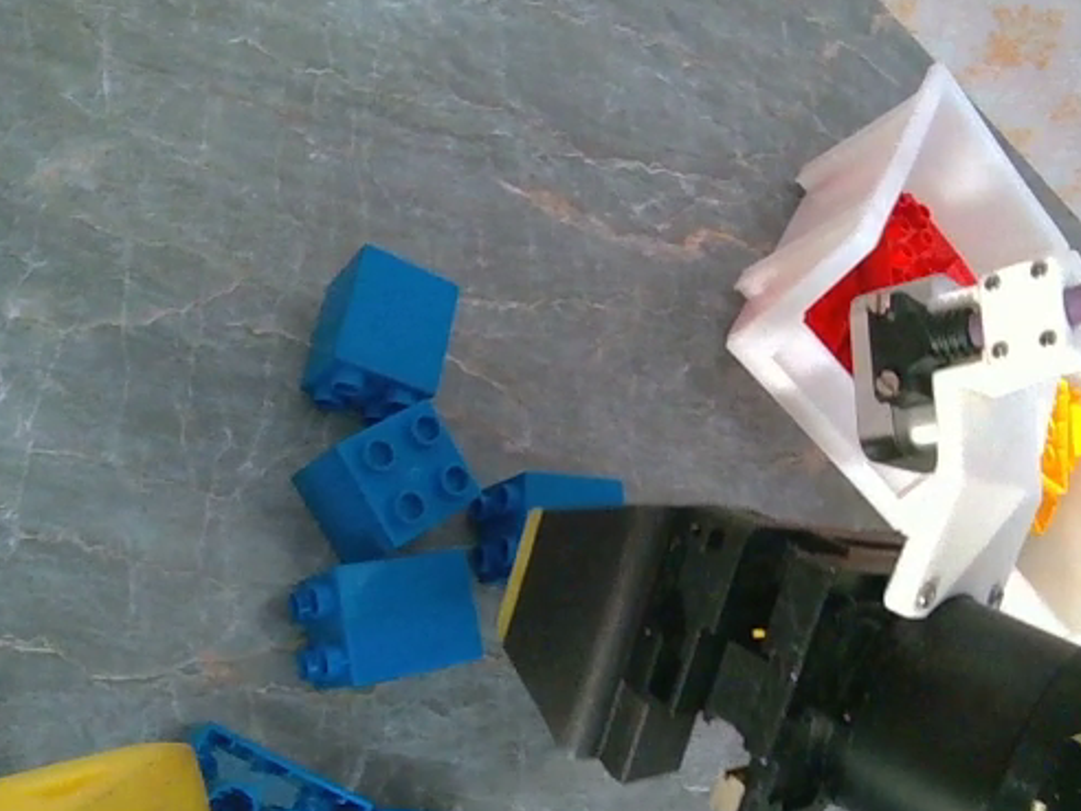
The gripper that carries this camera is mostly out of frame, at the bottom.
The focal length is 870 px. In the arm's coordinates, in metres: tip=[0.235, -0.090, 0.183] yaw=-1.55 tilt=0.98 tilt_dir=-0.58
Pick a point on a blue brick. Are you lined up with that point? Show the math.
Blue brick: pixel (381, 489)
Going straight down, the gripper lands at: (229, 760)
Offset right in the picture ≈ 0.026 m
Offset up in the picture ≈ 0.068 m
Picture right, in the arm's axes = (cos(yaw), sin(yaw)) = (cos(-1.55), sin(-1.55)) = (0.021, -1.000)
Picture up, in the arm's axes = (-sin(yaw), cos(yaw)) = (1.000, 0.021)
Move = offset right × picture right + offset up × picture up = 0.026 × (0.021, -1.000) + 0.068 × (1.000, 0.021) = (0.069, -0.025) m
Target = tip + move = (0.235, -0.090) + (0.069, -0.025) = (0.304, -0.115) m
Distance to move = √(0.069² + (-0.025)²) = 0.073 m
Lined up (within 0.02 m)? 0.073 ≥ 0.02, so no
